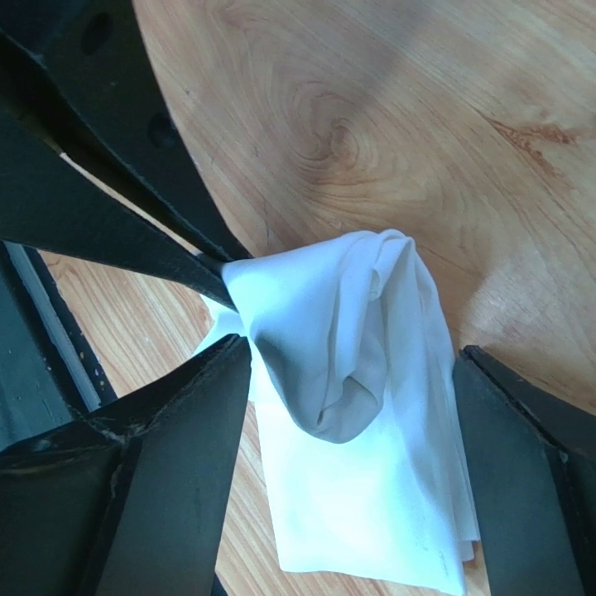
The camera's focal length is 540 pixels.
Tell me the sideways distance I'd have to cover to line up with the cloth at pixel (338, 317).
left by 0.3 cm
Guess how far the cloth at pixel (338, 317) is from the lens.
13.7 cm
